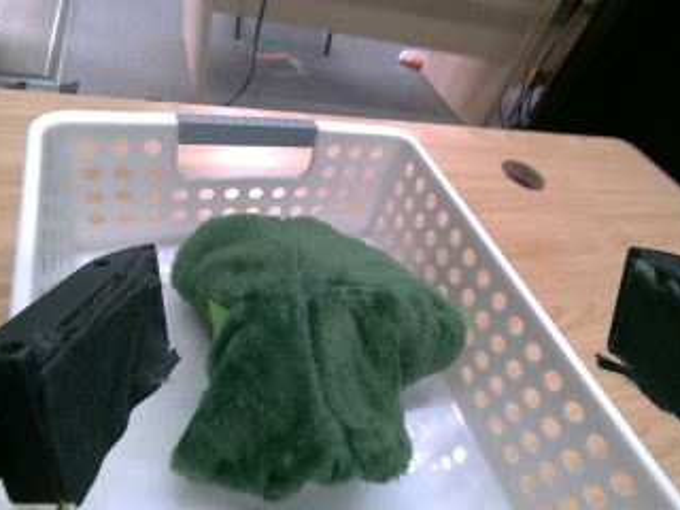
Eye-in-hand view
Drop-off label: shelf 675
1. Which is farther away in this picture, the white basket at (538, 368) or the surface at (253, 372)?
the white basket at (538, 368)
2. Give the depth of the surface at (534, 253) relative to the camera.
389 millimetres
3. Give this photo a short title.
Fuzzy green item in a basket
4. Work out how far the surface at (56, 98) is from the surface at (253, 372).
311 millimetres
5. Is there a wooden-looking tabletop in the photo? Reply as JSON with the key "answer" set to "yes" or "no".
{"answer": "yes"}
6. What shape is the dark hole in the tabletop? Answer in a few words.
Round, looking oval from this angle
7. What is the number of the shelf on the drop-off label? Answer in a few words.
Shelf 675
